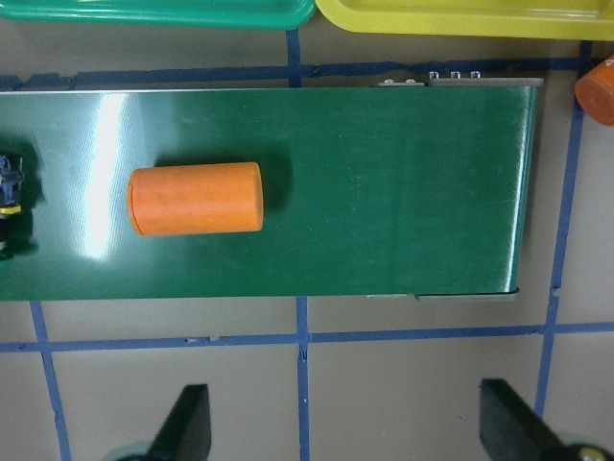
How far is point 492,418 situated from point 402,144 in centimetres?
21.2

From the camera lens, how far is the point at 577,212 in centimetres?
40.0

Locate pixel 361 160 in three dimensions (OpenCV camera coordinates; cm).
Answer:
(3.7, -4.9, 31.4)

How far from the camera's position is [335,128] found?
1.008 ft

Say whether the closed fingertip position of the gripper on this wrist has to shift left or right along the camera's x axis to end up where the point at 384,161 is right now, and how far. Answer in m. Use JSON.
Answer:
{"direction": "right", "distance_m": 0.041}

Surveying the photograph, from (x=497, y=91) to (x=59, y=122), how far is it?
0.30 meters

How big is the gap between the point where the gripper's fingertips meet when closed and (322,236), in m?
0.18

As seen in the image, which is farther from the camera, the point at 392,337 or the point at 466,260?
the point at 392,337

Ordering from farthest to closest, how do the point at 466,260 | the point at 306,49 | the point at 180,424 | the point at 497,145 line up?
the point at 306,49 → the point at 466,260 → the point at 497,145 → the point at 180,424

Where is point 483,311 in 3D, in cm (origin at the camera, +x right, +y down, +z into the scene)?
(16.6, 7.7, 42.5)

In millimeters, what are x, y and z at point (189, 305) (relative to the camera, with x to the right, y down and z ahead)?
(-112, 70, 417)

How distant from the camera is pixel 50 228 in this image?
0.32 m

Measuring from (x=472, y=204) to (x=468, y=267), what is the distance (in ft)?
0.16

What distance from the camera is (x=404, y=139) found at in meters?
0.31

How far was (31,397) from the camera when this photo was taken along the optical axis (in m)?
0.44

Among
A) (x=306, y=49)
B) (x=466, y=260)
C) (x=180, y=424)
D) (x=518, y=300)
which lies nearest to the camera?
(x=180, y=424)

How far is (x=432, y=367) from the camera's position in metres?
0.44

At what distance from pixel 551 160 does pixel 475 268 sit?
13.4cm

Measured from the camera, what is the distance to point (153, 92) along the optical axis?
300mm

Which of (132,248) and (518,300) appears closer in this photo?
(132,248)

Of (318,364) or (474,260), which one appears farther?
(318,364)

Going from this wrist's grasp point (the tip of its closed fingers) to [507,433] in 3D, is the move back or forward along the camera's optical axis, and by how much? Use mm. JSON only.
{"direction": "back", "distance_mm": 35}

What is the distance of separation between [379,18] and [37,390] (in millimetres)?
461

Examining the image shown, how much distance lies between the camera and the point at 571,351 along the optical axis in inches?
17.26

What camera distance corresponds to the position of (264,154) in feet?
1.03

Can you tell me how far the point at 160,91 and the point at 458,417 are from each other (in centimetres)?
41.1

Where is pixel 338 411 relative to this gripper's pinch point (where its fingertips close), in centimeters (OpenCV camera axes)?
(1.8, 12.5, 29.1)
